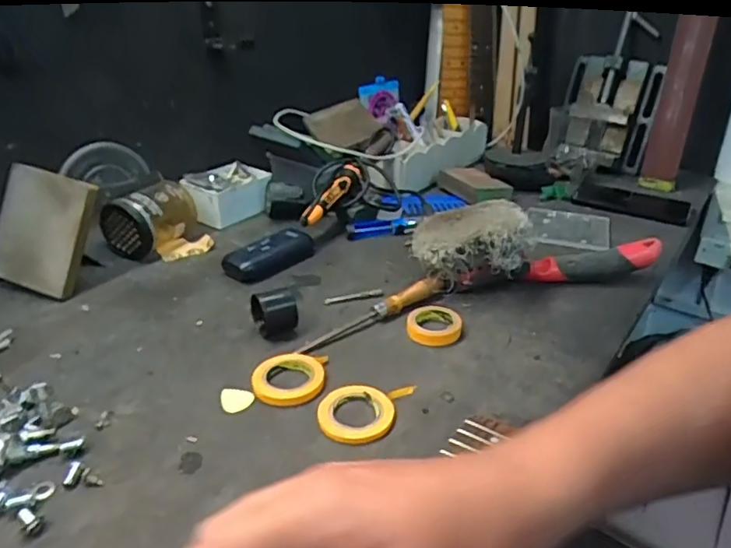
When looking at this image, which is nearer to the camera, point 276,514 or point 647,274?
point 276,514

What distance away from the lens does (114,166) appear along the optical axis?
0.730 metres

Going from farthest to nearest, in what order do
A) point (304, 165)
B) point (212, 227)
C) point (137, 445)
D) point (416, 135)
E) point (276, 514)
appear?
point (416, 135) > point (304, 165) > point (212, 227) > point (137, 445) > point (276, 514)

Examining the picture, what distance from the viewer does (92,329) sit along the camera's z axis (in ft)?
1.856

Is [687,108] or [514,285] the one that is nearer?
[514,285]

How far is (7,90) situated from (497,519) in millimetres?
645

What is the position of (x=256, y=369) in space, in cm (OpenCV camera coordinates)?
(-9.3, 8.2, 49.9)

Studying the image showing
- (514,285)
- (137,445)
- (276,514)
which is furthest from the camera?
(514,285)

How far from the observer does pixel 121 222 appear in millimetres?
680

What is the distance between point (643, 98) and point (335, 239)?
0.564 m

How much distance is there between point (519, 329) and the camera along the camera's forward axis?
0.566m

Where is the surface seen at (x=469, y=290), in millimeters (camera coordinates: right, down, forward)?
(113, 18, 619)

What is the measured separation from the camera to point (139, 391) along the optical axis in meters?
0.489

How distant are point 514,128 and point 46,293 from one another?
0.779 m

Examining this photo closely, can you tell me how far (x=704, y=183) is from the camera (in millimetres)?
928

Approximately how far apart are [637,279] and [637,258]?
23mm

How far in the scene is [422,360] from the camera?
1.706 ft

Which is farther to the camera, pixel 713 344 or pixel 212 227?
pixel 212 227

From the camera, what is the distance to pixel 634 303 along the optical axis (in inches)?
23.91

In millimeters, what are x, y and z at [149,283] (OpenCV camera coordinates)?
(-236, 11, 646)

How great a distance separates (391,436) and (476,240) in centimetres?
22.9

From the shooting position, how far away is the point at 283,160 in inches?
34.60

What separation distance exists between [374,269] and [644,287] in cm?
30.7
